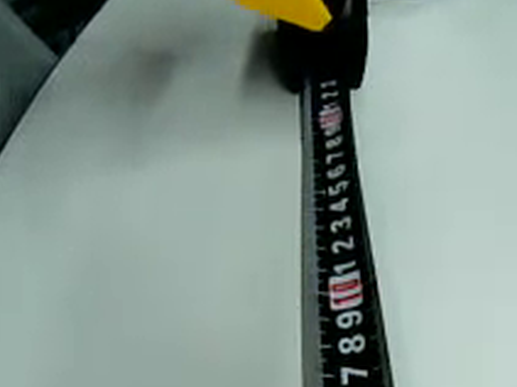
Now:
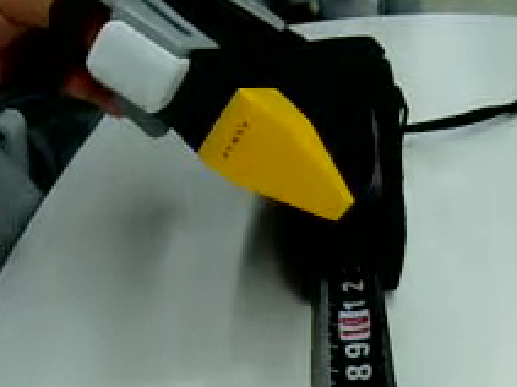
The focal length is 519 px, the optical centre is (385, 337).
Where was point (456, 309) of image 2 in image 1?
[412, 102]
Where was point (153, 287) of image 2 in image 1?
[166, 103]
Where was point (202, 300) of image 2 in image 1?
[208, 105]
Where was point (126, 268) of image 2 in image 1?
[141, 94]
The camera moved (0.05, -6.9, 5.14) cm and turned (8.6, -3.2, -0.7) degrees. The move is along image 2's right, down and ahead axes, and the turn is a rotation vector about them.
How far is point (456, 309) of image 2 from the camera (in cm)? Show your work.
In image 1: (412, 102)
Lens distortion: too large to triangulate
Estimated depth ≈ 20.1 cm
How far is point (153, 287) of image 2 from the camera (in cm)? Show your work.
In image 1: (166, 103)
Lens distortion: too large to triangulate
Estimated depth ≈ 21.7 cm
